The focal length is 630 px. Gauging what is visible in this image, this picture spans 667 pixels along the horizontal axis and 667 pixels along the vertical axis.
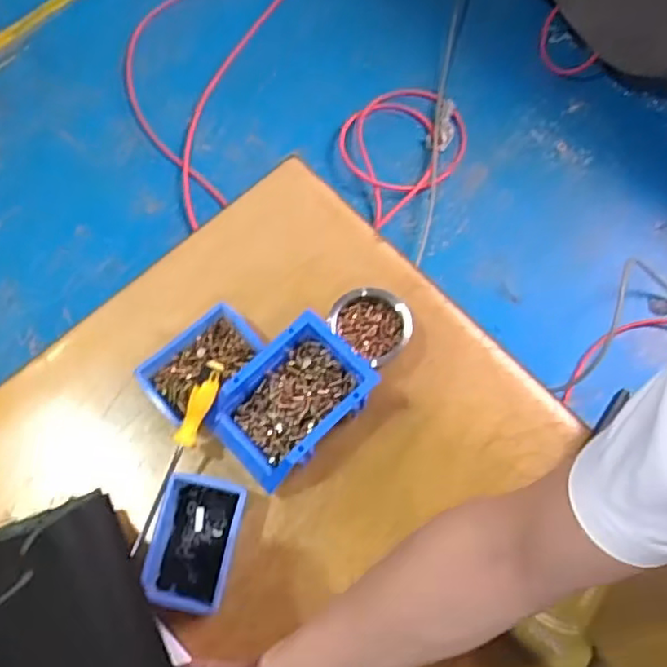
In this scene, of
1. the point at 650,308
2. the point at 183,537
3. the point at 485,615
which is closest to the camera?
the point at 485,615

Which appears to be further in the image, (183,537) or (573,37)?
(573,37)

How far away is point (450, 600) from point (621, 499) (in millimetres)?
158

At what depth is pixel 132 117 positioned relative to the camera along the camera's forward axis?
1771 mm

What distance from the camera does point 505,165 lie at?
5.618 feet

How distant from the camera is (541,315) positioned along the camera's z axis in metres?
1.574

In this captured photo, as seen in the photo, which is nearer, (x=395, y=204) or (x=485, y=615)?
(x=485, y=615)

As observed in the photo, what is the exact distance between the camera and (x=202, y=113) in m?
1.772

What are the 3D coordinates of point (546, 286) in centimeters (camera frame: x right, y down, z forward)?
(54.1, -11.9, 162.1)

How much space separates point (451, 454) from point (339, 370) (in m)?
0.175

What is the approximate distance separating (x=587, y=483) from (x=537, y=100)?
64.74 inches

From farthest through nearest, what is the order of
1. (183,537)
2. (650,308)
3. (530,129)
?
1. (530,129)
2. (650,308)
3. (183,537)

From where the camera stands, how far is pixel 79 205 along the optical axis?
164.6 centimetres

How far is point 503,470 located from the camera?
0.783 m

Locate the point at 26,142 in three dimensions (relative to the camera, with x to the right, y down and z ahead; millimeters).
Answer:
(-870, -542, 1764)

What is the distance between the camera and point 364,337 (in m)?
0.794

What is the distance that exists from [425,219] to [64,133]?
3.380 feet

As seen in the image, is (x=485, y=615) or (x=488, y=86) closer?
(x=485, y=615)

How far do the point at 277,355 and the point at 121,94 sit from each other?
138.3 cm

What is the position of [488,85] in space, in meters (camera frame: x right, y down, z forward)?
(0.452, -0.726, 1.864)

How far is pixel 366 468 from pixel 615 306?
1043mm

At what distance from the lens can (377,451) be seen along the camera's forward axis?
0.793 meters

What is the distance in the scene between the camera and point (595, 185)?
171.2 centimetres
